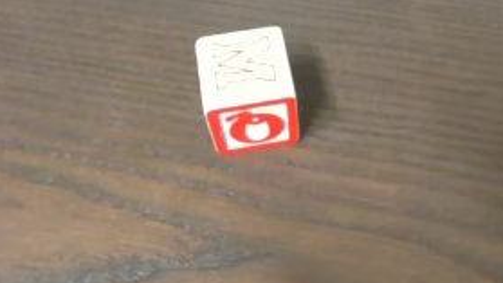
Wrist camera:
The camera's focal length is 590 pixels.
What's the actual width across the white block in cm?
3.1 centimetres
